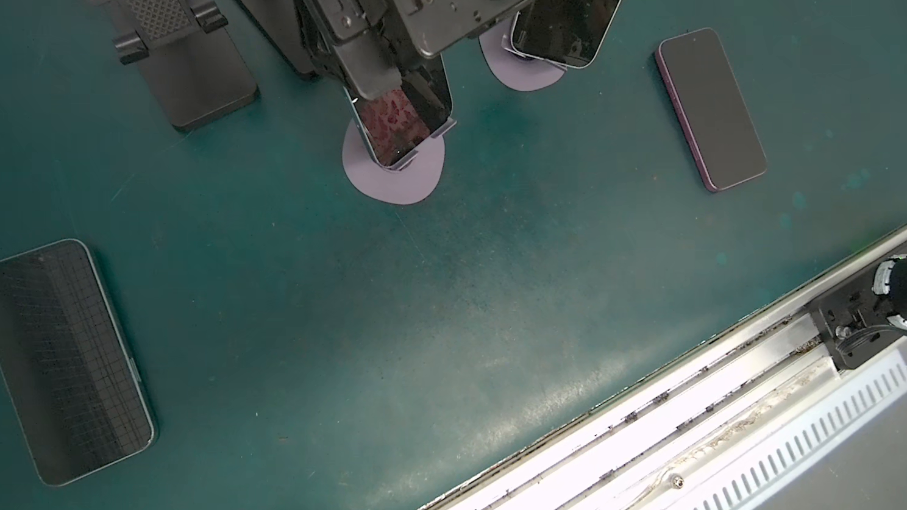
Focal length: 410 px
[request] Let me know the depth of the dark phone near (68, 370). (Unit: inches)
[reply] Its depth is about 11 in.
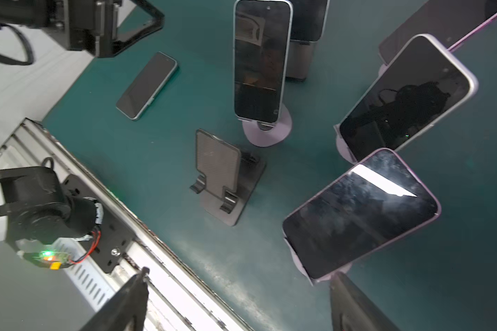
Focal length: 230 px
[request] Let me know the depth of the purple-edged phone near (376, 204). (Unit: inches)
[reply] Its depth is about 9 in.
